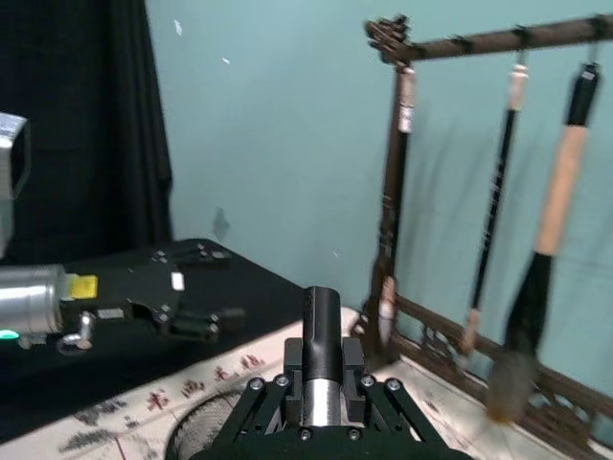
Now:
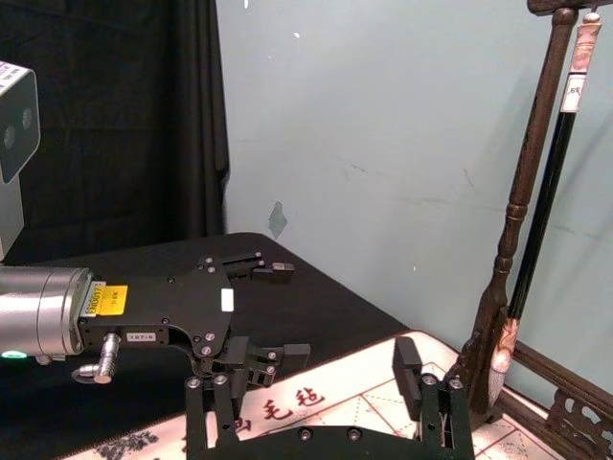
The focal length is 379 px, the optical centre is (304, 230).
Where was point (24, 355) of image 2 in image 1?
[16, 334]
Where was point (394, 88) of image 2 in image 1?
[308, 107]
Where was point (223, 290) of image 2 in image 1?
[174, 274]
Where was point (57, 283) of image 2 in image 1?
[39, 275]
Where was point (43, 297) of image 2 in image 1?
[29, 286]
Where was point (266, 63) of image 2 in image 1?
[201, 84]
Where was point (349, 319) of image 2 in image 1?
[285, 302]
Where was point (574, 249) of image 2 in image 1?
[441, 227]
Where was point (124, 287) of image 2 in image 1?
[94, 277]
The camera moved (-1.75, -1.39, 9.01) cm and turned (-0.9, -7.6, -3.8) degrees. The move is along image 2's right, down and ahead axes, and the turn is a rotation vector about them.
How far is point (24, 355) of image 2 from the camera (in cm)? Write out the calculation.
In image 1: (16, 334)
Lens distortion: small
Corrected for the turn = (16, 334) rotated by (0.9, 7.6, 3.8) degrees = (84, 303)
Shift in x = 84 − 24 = 60 px
Pixels from centre = 84 − 304 = -220 px
Depth = (focal length × move right − pixels from centre × move ahead) ÷ shift = (379 × (-1.75) − (-220) × 9.01) ÷ 60 = (-663.25 − (-1982.2)) ÷ 60 = 1318.95 ÷ 60 = 22.0 cm
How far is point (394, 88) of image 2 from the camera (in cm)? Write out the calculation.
In image 1: (308, 107)
Lens distortion: small
Corrected for the turn = (308, 107) rotated by (0.9, 7.6, 3.8) degrees = (367, 101)
Shift in x = 367 − 394 = -27 px
Pixels from centre = 367 − 304 = 63 px
Depth = (focal length × move right − pixels from centre × move ahead) ÷ shift = (379 × (-1.75) − 63 × 9.01) ÷ (-27) = (-663.25 − 567.63) ÷ (-27) = -1230.88 ÷ (-27) = 45.6 cm
